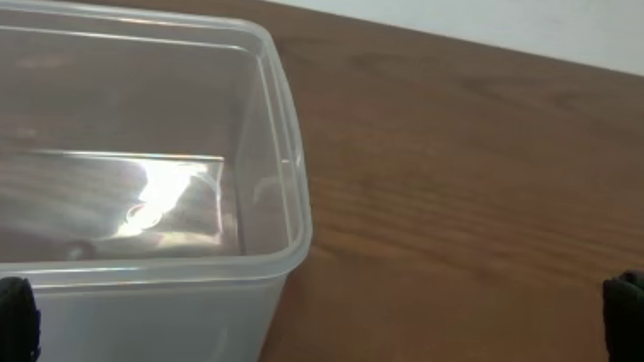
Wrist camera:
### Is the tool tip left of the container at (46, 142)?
No

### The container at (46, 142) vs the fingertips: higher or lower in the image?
Higher

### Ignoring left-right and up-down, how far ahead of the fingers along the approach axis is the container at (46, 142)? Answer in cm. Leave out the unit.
23

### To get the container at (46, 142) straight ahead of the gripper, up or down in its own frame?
down

